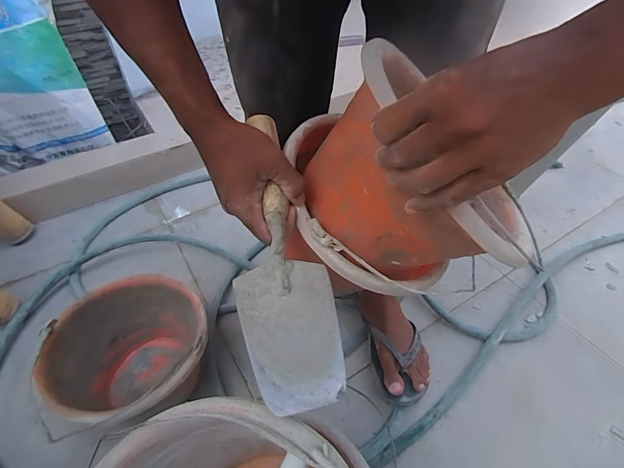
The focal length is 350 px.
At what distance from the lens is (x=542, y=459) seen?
1.796 ft

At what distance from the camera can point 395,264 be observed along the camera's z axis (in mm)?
349

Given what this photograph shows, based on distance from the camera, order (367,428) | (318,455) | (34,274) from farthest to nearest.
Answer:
(34,274)
(367,428)
(318,455)

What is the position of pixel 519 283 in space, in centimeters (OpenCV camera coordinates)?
(44.2, 10.6, 75.1)

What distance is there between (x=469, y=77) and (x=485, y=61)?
0.01 m

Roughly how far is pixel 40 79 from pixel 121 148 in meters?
0.24

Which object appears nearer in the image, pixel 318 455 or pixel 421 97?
pixel 421 97

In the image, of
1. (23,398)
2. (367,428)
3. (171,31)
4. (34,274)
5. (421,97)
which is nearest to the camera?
(421,97)

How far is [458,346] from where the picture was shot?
2.132 ft

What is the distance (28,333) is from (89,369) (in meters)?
0.23

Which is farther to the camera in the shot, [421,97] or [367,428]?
[367,428]

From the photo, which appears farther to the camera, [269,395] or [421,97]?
[269,395]

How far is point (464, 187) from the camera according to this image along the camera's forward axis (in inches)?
8.58

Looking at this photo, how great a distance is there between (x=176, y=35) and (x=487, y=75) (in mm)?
256

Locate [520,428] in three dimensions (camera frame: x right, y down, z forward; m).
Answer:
(0.341, 0.318, 0.574)

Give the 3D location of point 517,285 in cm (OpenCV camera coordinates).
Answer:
(43.7, 10.9, 74.9)

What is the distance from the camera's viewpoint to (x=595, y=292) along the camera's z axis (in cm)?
74.1

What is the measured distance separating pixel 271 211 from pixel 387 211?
0.342 feet

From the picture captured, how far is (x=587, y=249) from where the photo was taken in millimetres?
801

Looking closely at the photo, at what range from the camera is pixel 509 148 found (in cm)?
19.8

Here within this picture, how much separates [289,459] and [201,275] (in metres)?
0.53

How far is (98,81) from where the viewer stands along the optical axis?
109.6 centimetres

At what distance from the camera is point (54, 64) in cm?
90.3
